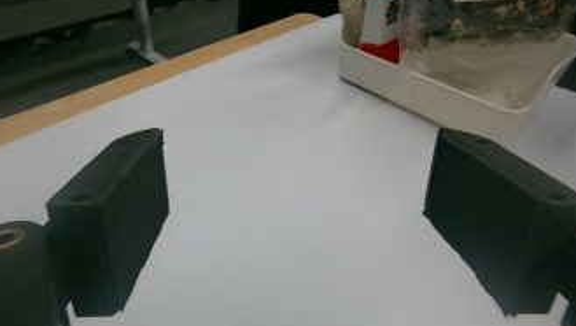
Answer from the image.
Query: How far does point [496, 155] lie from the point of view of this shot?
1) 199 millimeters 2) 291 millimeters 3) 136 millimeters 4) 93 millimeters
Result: 4
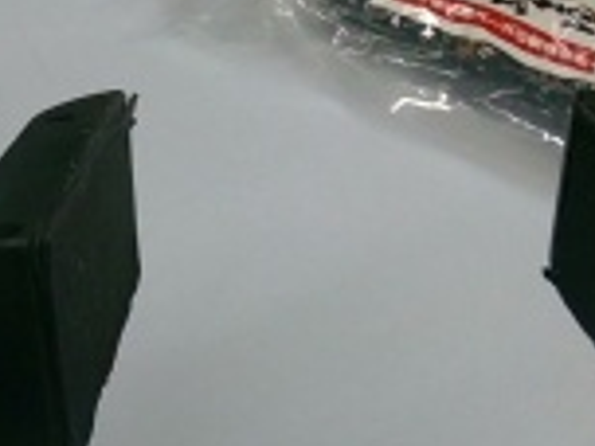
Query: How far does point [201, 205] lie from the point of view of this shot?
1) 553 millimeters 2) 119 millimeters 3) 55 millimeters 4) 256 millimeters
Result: 4
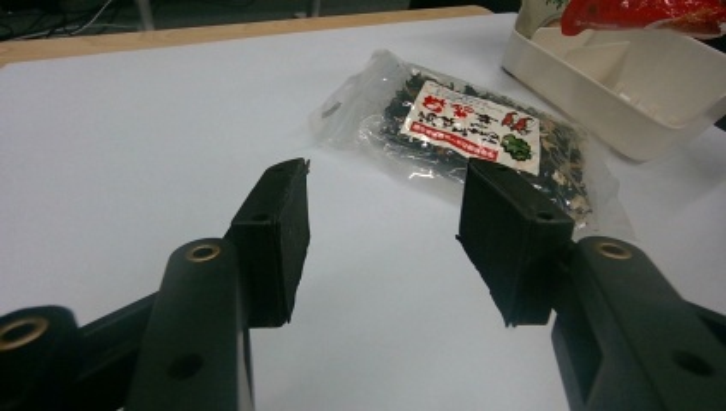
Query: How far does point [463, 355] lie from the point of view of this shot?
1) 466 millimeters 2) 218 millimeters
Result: 2
